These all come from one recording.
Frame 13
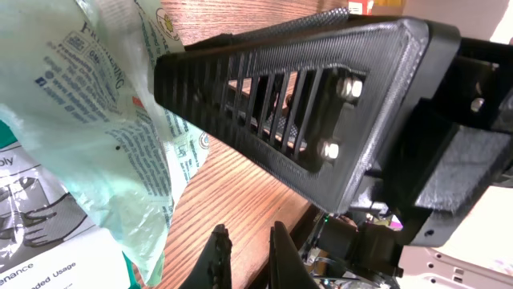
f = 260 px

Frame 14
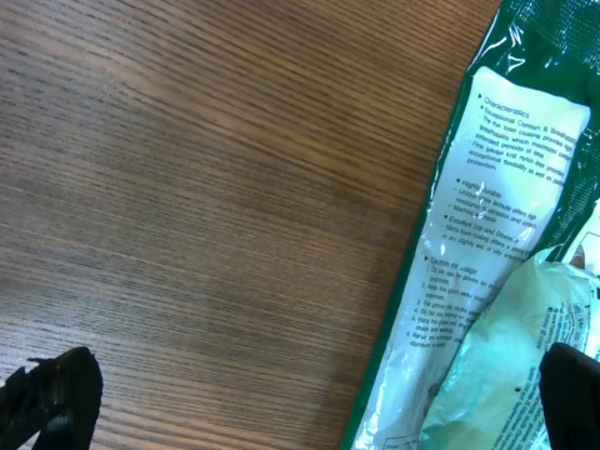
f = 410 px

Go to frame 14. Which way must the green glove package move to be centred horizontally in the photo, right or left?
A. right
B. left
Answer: B. left
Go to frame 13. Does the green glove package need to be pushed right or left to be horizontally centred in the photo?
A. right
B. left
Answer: A. right
